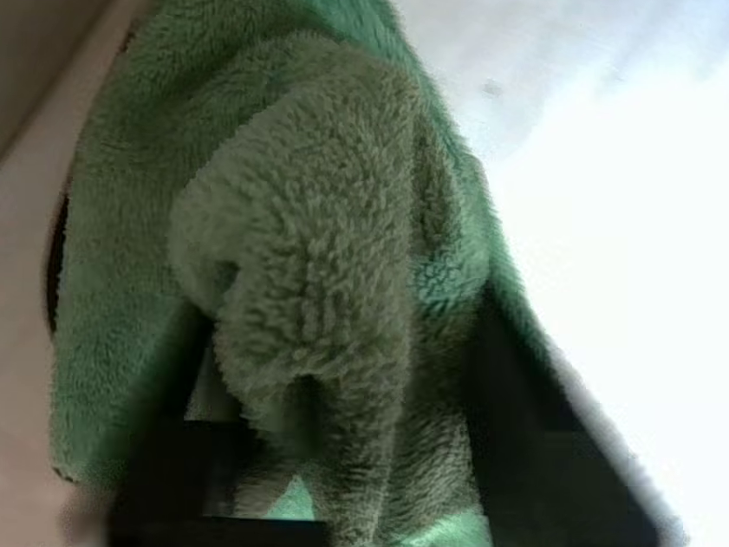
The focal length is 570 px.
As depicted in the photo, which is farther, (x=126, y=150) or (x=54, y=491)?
(x=54, y=491)

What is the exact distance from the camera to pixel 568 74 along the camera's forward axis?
0.154m

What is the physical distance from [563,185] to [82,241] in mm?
125

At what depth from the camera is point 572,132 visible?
0.521 ft

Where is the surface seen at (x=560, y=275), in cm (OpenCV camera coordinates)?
(5.6, 0.1, 17.0)

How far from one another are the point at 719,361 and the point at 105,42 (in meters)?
0.199

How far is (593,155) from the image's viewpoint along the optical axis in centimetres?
16.2

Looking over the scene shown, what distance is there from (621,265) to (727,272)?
1.28 inches

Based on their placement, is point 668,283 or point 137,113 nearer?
point 137,113

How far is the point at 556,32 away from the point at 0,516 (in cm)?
21.8

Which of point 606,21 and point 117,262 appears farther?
point 606,21

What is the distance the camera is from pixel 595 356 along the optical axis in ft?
0.590

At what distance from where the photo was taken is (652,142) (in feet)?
0.535

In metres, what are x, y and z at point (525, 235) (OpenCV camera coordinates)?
(0.045, -0.011, 0.165)

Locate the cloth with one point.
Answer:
[296,245]

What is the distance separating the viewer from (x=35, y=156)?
13.9 cm

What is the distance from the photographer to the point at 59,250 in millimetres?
147

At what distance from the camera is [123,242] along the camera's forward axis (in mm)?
111
